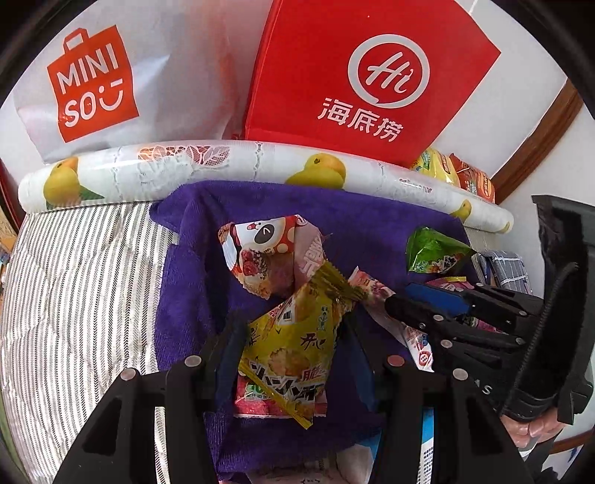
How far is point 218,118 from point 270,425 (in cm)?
26.4

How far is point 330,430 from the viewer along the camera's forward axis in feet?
0.39

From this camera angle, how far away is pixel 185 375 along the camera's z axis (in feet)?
0.21

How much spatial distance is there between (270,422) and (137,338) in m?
0.11

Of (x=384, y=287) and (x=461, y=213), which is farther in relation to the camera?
(x=461, y=213)

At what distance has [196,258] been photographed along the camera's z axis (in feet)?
0.46

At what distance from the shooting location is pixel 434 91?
0.15 metres

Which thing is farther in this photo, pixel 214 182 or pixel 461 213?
pixel 461 213

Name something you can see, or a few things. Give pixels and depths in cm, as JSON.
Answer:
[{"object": "yellow snack packet", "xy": [293, 335], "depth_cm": 9.3}, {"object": "red Haidilao bag", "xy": [372, 71], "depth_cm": 14.3}, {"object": "purple towel", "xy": [193, 261], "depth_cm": 13.8}]

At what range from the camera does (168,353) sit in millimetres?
108

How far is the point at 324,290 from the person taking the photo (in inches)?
4.04

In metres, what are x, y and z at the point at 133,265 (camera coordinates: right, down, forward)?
(-0.135, 0.006, 0.158)

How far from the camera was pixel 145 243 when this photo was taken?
0.17 m

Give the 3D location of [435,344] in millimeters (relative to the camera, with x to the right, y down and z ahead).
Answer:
(81, 49, 106)

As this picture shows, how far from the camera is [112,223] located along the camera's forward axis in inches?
6.53

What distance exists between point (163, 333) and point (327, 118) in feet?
0.75

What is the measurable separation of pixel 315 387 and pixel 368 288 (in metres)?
0.12

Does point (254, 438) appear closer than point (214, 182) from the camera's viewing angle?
Yes
